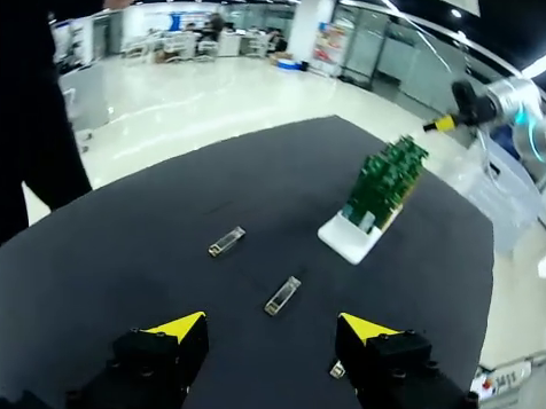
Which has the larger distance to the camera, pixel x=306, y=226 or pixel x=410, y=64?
pixel x=410, y=64

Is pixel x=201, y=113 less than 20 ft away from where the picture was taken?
yes

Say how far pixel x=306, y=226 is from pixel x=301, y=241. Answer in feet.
0.1 ft

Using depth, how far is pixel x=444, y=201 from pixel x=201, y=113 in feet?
8.6 ft

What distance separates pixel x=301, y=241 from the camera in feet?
1.2 ft

